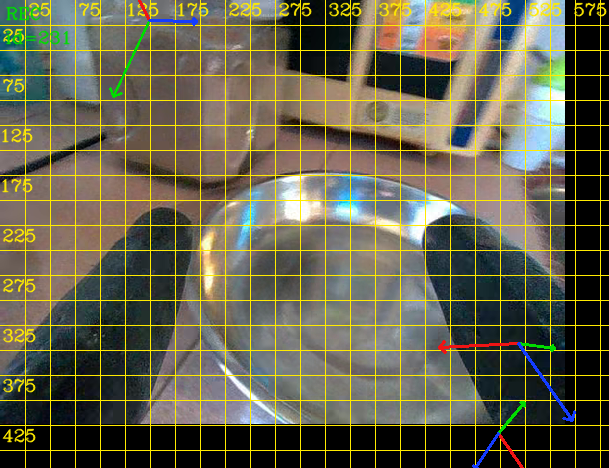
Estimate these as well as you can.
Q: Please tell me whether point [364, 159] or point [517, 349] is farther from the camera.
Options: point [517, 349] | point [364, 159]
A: point [364, 159]
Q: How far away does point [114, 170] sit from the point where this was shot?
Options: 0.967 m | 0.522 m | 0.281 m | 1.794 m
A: 0.281 m
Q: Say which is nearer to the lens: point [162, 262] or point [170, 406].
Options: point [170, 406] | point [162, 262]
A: point [162, 262]
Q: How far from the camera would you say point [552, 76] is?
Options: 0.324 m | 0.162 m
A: 0.324 m
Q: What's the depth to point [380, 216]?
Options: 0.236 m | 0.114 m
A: 0.236 m
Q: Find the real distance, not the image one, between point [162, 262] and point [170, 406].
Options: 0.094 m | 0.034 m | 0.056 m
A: 0.094 m
